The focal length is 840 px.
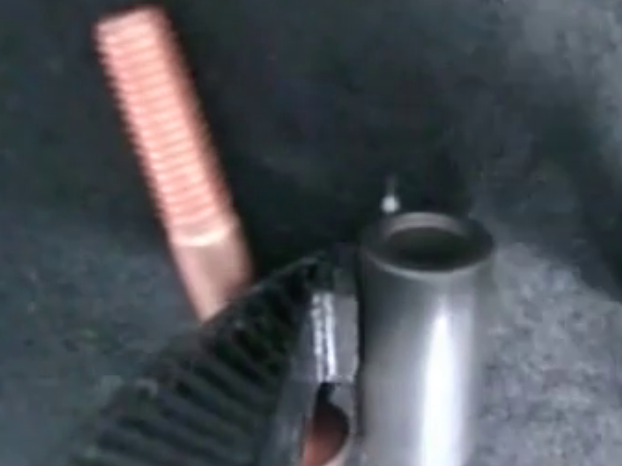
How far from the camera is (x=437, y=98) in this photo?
123 mm

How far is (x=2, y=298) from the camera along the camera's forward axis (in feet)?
0.503

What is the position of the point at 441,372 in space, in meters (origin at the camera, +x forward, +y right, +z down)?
(0.120, 0.018, 0.020)

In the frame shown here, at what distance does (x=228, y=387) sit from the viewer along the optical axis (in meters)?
0.102

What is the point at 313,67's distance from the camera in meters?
0.123

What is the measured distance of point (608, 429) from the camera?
5.73 inches

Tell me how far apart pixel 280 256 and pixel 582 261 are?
0.160 feet

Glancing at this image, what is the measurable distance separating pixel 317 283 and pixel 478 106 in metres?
0.035

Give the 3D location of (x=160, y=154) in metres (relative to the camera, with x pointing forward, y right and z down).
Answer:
(0.122, -0.022, -0.011)

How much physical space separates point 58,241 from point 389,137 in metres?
0.059

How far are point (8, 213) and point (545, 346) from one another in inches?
3.60

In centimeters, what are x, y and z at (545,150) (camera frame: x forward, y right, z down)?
(12.4, 3.5, -1.2)

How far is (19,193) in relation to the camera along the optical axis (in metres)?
0.142

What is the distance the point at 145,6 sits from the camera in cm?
12.3

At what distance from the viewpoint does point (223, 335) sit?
0.360 ft

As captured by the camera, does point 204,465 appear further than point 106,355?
No

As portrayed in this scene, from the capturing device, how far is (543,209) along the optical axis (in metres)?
0.129

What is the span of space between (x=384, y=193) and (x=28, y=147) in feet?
0.187

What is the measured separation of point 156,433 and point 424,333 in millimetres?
39

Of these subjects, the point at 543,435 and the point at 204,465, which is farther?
the point at 543,435

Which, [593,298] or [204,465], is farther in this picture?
[593,298]
